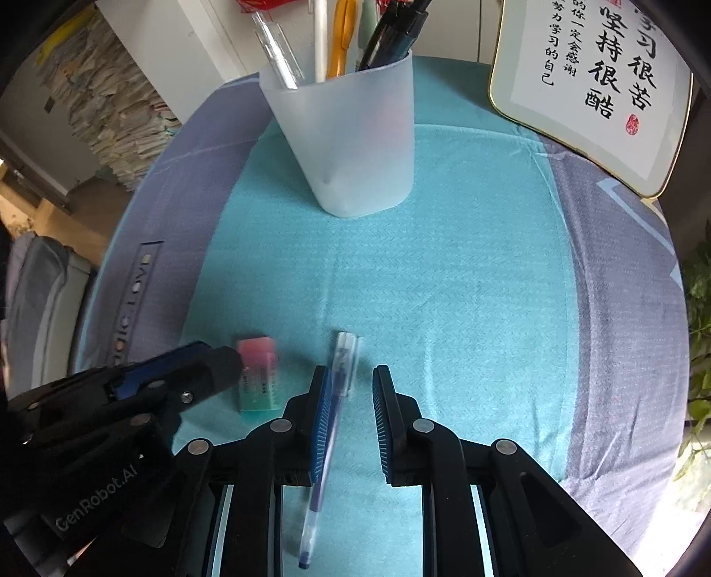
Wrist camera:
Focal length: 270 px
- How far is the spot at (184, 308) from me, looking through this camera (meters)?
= 0.169
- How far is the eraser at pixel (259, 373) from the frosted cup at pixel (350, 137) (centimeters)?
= 12.8
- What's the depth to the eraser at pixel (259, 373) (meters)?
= 0.141
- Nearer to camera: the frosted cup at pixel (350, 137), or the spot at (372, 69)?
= spot at (372, 69)
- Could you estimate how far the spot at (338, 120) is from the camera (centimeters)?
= 9.7
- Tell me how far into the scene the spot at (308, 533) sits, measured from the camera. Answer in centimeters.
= 11.0
